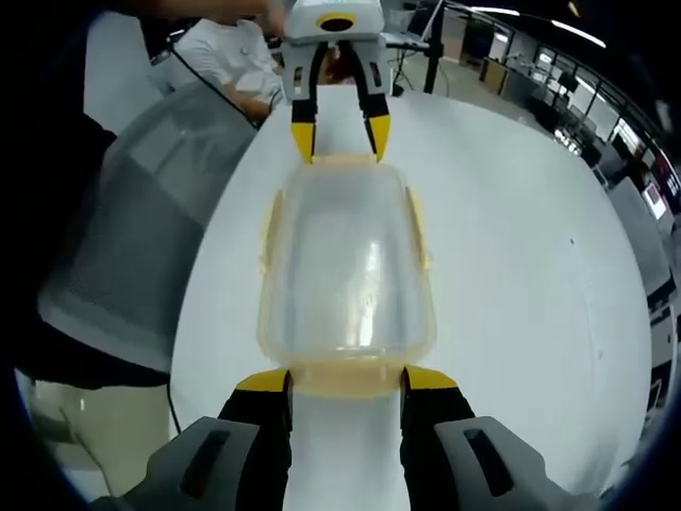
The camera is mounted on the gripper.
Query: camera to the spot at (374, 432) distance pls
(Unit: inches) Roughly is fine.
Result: 6
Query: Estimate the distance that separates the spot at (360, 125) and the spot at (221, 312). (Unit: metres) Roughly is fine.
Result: 0.38
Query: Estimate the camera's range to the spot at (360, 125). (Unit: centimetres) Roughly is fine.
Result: 36
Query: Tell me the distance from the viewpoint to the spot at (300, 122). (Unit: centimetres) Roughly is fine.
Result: 18
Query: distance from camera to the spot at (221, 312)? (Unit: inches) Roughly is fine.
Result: 8
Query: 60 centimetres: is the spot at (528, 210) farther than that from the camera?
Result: no
